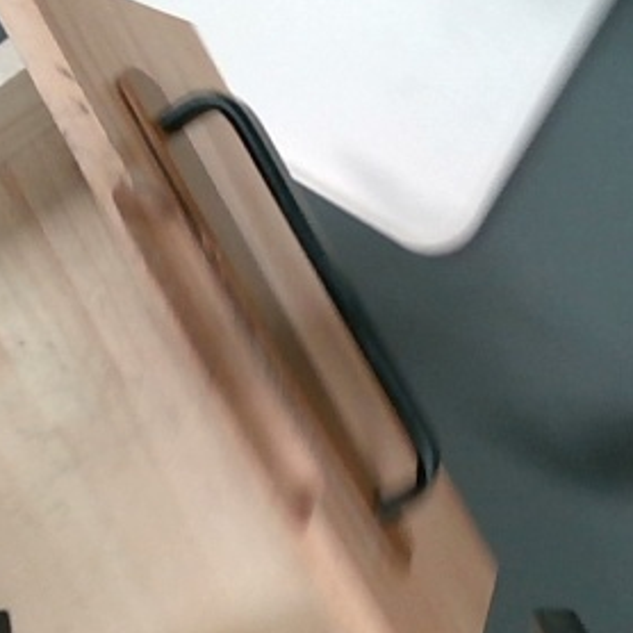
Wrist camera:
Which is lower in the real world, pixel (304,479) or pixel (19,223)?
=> pixel (19,223)
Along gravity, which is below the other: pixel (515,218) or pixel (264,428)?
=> pixel (515,218)
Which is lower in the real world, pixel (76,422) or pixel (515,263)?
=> pixel (515,263)
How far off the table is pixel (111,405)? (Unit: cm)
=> 25.1 cm
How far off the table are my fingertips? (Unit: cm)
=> 43.0 cm
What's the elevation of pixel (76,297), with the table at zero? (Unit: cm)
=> 25.2 cm
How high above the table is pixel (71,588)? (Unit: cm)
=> 25.6 cm
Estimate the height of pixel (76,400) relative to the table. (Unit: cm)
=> 25.2 cm
